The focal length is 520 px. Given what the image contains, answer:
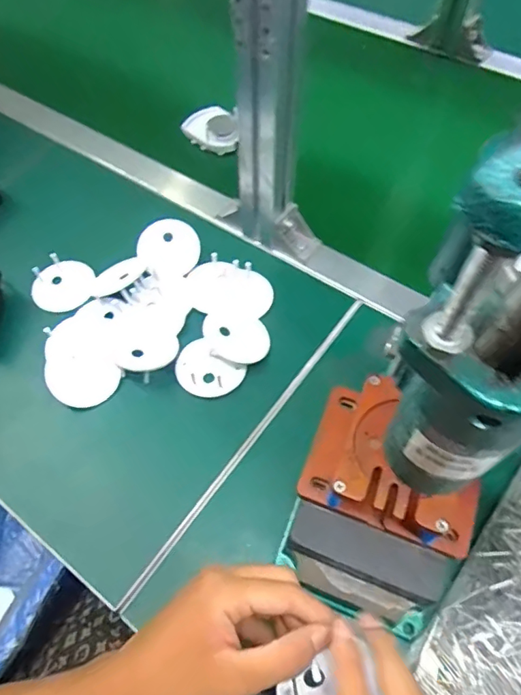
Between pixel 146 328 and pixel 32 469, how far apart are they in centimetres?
16.2

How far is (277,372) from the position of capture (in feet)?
1.523

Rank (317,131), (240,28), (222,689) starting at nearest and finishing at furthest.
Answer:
1. (222,689)
2. (240,28)
3. (317,131)

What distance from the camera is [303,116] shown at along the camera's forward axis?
2.506ft

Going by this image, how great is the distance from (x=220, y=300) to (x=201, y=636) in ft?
0.977

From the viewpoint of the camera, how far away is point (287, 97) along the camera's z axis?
0.412 metres

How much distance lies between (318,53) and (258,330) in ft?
1.415

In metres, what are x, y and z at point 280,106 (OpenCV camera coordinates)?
(0.015, -0.192, 0.415)

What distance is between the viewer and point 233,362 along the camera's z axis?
1.530ft

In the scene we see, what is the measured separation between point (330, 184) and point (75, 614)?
710mm

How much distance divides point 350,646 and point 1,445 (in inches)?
13.07

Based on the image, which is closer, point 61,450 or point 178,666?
point 178,666

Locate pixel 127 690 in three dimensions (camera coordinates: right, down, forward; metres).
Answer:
(-0.073, 0.187, 0.275)

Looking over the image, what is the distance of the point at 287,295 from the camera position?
511 mm

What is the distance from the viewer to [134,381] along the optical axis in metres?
0.455

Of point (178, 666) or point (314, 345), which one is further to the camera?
point (314, 345)

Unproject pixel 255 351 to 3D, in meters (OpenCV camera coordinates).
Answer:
(-0.006, 0.004, 0.472)

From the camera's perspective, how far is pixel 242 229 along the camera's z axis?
0.534 metres

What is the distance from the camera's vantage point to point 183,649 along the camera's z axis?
0.913 feet

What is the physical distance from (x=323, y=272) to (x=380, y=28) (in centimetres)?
40.0

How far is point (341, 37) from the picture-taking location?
0.688 m

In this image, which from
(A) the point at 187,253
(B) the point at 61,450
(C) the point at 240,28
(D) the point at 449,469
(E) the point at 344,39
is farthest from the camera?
(E) the point at 344,39
